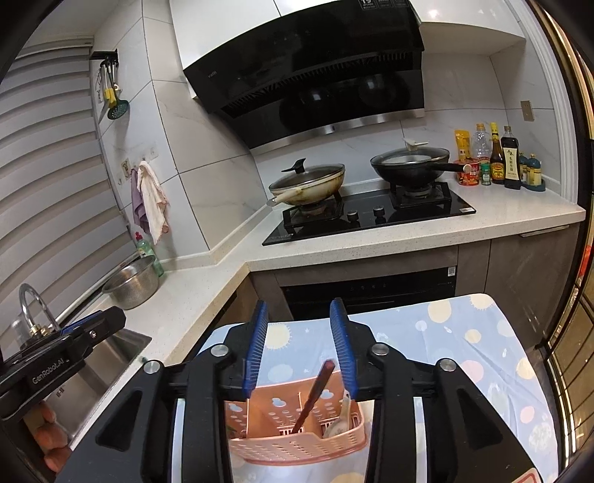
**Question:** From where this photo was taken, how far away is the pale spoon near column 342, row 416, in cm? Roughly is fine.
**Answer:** around 23 cm

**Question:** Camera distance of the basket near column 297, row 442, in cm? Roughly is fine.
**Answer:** around 17 cm

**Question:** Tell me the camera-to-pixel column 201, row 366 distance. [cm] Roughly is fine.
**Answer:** around 7 cm

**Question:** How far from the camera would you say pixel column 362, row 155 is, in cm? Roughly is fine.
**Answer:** around 103 cm

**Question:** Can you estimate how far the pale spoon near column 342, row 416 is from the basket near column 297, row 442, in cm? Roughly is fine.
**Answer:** around 9 cm

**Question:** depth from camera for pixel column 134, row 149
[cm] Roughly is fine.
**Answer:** around 68 cm

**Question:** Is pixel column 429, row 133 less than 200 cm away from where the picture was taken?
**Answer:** yes

